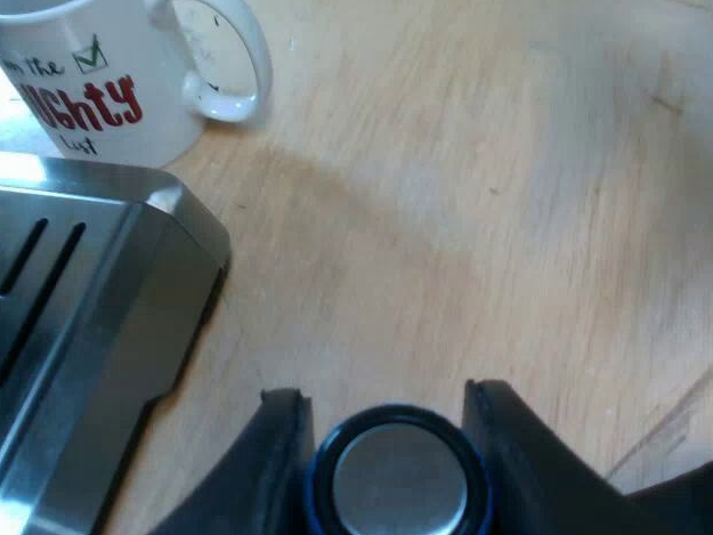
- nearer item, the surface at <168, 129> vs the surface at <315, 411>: the surface at <315, 411>
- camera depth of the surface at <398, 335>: 28.0 cm
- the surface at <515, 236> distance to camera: 30.0 cm
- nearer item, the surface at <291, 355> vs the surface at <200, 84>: the surface at <291, 355>
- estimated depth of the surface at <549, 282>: 28.5 cm
